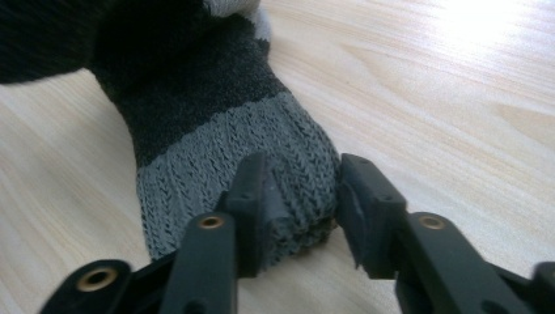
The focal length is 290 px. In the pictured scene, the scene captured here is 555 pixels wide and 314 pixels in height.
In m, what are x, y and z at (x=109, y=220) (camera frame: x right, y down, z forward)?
(-0.086, 0.033, 0.146)

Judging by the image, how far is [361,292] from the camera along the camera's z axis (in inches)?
4.44

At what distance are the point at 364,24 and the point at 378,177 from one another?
0.422 ft

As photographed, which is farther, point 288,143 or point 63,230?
point 63,230

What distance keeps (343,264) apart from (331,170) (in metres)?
0.046

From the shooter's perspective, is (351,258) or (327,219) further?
(351,258)

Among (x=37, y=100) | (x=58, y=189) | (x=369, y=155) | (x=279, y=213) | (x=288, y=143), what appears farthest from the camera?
(x=37, y=100)

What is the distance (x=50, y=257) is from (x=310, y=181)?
0.141 m

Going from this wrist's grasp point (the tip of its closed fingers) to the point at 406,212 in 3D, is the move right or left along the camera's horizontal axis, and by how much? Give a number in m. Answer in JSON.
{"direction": "right", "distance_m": 0.024}

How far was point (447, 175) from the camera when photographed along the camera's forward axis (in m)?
0.128

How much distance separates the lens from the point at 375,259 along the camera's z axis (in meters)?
0.074

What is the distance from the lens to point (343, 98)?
156 millimetres

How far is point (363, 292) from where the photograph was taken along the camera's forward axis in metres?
0.113

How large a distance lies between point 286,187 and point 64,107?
7.20 inches

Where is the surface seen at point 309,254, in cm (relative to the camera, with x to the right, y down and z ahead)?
(1.4, 4.2, 12.3)

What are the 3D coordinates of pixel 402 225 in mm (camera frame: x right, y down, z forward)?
(31, 17, 69)

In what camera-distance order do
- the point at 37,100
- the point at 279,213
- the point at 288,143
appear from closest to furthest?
the point at 279,213 < the point at 288,143 < the point at 37,100

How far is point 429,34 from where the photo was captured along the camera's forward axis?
162 mm

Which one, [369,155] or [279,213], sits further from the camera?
[369,155]

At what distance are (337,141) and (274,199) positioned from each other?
69 millimetres

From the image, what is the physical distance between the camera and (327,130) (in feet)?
0.492

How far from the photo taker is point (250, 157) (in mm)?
97

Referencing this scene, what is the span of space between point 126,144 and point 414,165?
15.9 centimetres

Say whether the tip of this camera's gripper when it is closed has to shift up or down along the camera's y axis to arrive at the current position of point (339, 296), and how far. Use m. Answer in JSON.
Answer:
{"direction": "down", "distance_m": 0.050}

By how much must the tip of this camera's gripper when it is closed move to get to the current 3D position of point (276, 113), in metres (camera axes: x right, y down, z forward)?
(-0.009, -0.025, 0.009)

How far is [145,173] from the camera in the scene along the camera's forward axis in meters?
0.118

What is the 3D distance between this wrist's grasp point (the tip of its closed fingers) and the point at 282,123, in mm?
21
